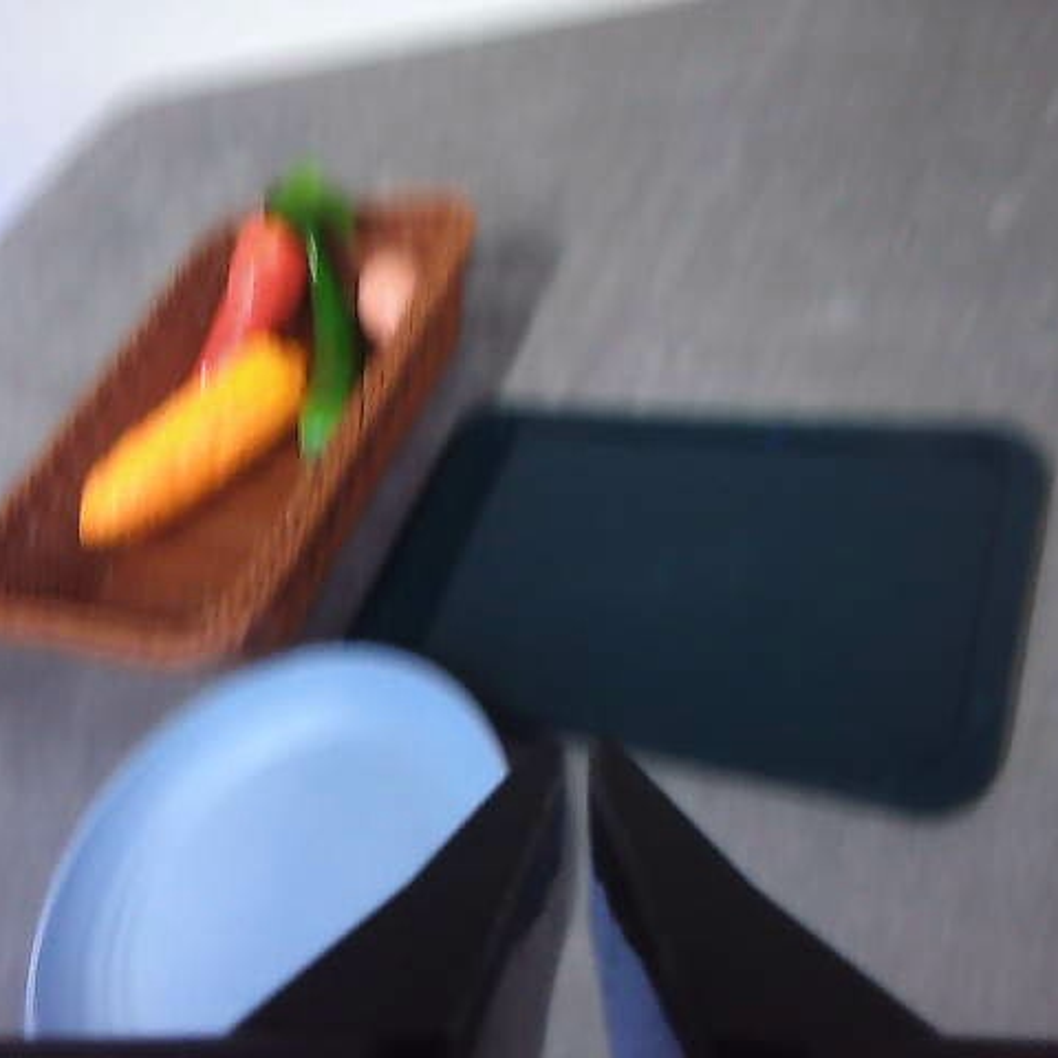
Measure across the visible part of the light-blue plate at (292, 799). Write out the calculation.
Actual size ≈ 19.3 cm
Opposite edges: (25, 1020), (441, 673)
Size in the image = √((441 − 25)² + (1020 − 673)²) = 542 px
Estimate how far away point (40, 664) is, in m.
0.516
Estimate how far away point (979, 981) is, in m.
0.284
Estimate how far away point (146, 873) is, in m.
0.406
